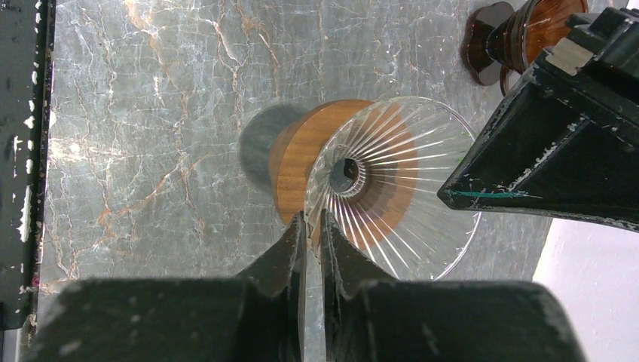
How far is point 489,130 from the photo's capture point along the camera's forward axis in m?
0.138

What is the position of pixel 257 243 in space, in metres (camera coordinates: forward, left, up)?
(0.342, 0.064, -0.065)

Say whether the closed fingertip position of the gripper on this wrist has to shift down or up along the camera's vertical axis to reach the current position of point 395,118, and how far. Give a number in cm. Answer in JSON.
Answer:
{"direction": "up", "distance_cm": 5.2}

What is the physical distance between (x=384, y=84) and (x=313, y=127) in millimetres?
211

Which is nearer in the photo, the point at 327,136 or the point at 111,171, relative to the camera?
the point at 327,136

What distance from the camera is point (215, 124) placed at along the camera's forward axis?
0.297 metres

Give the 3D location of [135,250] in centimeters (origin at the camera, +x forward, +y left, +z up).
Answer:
(29.4, 16.6, -6.2)

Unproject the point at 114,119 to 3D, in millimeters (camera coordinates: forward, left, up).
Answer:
(264, 165, 51)

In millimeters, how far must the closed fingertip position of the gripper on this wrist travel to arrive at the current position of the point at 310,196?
33

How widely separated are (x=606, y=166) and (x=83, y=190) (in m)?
0.333

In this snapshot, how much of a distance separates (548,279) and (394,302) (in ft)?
2.315

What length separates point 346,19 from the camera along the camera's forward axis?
324mm

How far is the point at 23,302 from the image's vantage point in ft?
0.880

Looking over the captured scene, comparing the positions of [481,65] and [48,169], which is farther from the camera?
[481,65]

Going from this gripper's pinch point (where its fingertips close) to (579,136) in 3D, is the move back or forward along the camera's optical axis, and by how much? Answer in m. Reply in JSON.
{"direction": "back", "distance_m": 0.034}

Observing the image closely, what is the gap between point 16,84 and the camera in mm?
234

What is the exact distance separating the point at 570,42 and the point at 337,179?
5.22 inches

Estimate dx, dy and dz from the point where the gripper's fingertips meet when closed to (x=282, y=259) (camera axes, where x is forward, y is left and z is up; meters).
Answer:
(-0.061, 0.008, -0.004)

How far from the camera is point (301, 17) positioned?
12.01 inches

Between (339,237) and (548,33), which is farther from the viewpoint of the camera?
(548,33)

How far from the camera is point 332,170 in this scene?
197mm

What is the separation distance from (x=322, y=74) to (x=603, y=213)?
10.28 inches

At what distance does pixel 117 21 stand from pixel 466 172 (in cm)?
27.2

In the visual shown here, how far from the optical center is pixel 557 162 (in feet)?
0.408

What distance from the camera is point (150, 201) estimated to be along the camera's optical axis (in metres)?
0.290

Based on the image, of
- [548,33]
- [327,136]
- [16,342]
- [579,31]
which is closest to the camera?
[579,31]

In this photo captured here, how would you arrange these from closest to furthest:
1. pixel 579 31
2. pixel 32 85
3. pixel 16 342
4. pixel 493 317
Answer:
pixel 493 317, pixel 579 31, pixel 32 85, pixel 16 342
